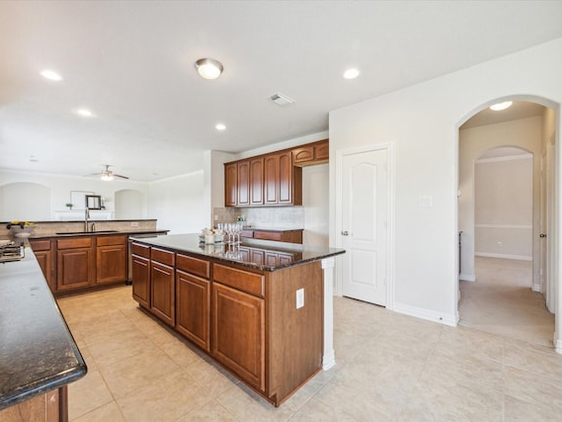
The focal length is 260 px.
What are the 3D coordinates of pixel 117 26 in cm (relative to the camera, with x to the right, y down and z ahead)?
(-128, -143, 193)

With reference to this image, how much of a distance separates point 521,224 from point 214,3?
873 cm

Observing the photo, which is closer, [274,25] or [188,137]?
[274,25]

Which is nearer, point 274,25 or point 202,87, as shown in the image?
point 274,25

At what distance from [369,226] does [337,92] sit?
5.69ft

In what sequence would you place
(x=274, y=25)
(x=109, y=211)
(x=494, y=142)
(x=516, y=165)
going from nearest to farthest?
(x=274, y=25) → (x=494, y=142) → (x=516, y=165) → (x=109, y=211)

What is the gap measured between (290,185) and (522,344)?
3.50m

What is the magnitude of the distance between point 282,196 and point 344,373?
3297 mm

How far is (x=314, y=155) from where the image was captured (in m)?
4.41

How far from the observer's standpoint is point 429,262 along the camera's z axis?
3.00 metres

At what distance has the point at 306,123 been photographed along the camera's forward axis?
4289mm

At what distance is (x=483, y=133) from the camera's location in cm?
447

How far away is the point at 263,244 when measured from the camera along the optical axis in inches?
104

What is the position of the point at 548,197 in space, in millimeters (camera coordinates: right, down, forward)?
(3281, -170, 3386)

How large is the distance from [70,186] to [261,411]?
35.9ft

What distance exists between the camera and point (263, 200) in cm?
520

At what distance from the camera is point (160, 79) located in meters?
2.73

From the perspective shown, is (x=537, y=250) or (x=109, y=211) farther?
(x=109, y=211)

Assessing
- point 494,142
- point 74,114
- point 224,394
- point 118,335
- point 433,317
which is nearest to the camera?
point 224,394

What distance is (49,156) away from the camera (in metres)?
6.16

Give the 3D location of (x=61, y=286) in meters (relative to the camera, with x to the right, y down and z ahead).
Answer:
(-3.18, 1.08, 3.56)

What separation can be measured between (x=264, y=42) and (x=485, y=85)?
7.38ft

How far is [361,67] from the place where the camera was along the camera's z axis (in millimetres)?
2677
